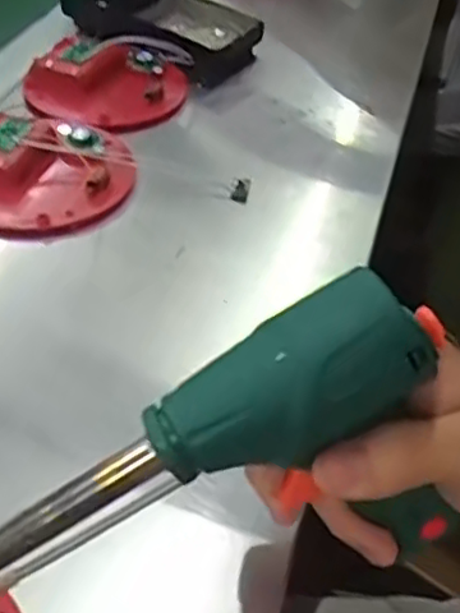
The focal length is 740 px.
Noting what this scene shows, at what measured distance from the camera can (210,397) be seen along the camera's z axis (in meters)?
0.223

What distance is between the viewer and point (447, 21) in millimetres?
1070

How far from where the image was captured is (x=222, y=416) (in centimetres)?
21.9

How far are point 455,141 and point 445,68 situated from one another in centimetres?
10.1

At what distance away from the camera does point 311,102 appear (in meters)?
1.213

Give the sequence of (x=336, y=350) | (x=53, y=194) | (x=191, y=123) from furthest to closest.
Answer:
(x=191, y=123) > (x=53, y=194) > (x=336, y=350)

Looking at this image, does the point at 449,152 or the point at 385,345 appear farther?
the point at 449,152

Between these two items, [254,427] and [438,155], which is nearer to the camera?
[254,427]

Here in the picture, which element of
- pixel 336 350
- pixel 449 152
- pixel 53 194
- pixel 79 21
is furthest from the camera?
pixel 449 152

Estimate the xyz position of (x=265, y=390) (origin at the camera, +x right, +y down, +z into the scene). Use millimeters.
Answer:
(10, 25, 218)

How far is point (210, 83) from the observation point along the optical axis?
62.4 cm

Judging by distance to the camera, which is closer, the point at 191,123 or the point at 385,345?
the point at 385,345

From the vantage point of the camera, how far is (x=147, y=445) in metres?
0.227

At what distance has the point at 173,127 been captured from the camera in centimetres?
62.3

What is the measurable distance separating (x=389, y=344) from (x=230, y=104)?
0.472 m

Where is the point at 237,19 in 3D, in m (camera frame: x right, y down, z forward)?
(0.007, -0.260, 0.671)

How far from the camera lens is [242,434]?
0.223 m

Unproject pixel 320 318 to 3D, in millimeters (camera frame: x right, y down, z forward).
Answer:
(27, 4, 224)

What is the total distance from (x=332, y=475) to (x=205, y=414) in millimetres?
48

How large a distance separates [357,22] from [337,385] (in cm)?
77.3

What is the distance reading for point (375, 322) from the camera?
21.3 centimetres

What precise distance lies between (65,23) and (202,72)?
16.3 cm
